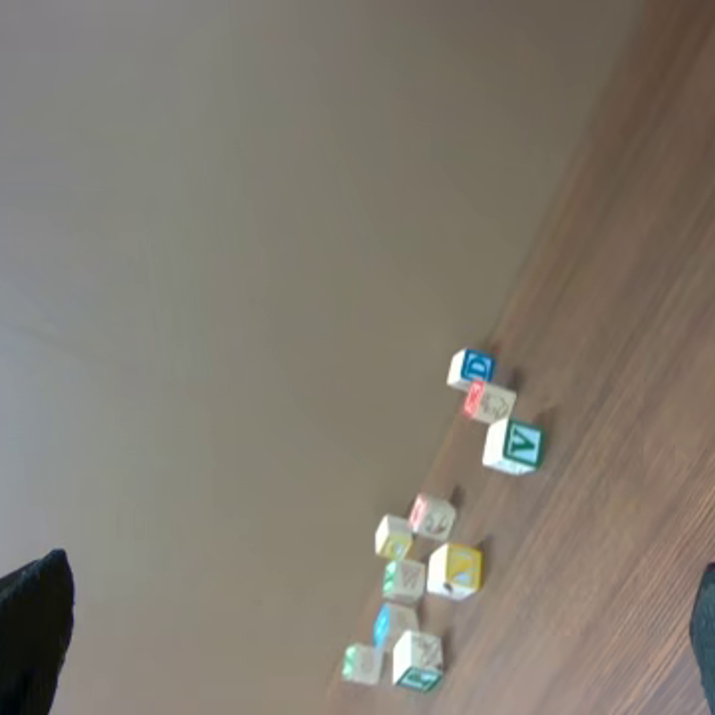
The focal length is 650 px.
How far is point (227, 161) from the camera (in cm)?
54.0
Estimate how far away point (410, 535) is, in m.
0.64
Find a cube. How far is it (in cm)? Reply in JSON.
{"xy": [515, 437], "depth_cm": 44.6}
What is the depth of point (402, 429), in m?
0.65
